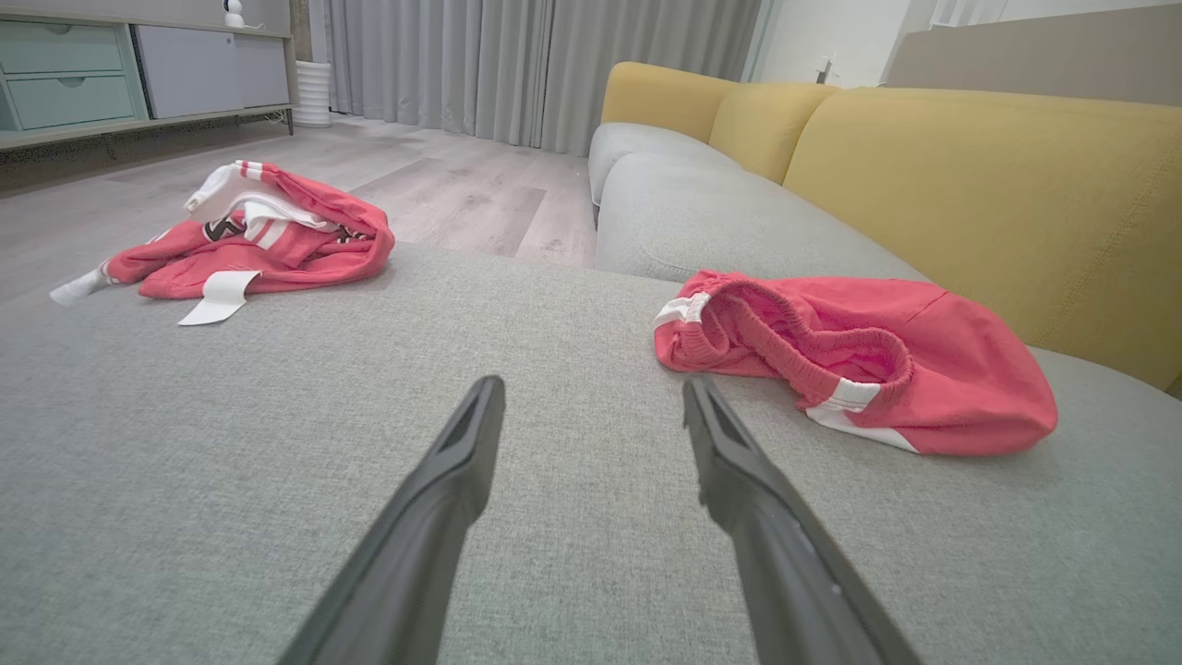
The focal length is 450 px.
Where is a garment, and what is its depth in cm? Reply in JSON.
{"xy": [905, 363], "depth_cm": 25.1}
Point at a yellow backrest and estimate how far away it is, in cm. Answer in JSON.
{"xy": [1011, 187], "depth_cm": 71.0}
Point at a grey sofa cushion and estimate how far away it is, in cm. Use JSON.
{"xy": [691, 215], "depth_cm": 78.4}
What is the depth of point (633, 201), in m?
0.929
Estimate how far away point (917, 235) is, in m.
0.902
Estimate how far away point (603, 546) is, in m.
0.183
